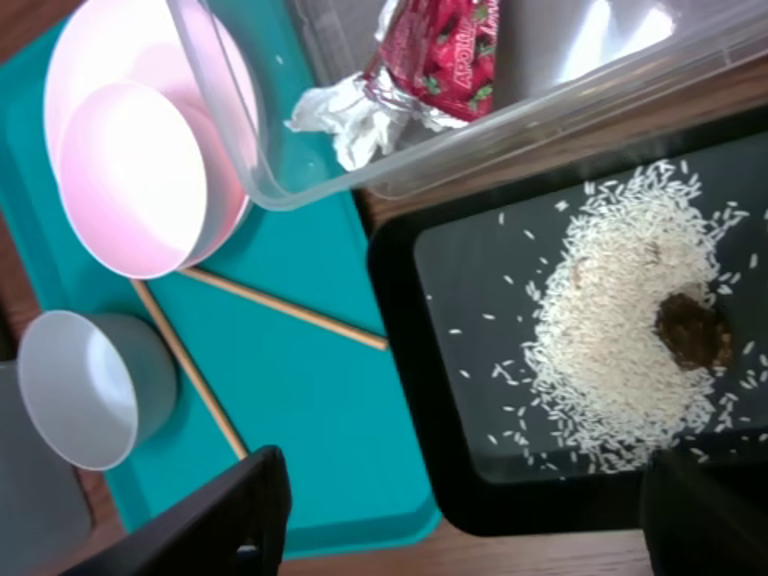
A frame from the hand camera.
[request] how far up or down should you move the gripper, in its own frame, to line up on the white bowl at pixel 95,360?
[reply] 15.6 cm down
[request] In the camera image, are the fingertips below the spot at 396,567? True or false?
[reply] false
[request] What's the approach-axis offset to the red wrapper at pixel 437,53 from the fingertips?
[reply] about 19.6 cm
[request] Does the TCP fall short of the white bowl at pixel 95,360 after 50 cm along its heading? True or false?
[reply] false
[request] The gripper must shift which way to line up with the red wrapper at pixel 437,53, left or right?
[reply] left
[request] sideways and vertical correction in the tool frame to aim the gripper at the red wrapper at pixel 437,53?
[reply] 1.3 cm left, 6.9 cm up
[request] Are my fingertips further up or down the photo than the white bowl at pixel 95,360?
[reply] down
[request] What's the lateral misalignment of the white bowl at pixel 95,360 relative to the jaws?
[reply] 29.9 cm left
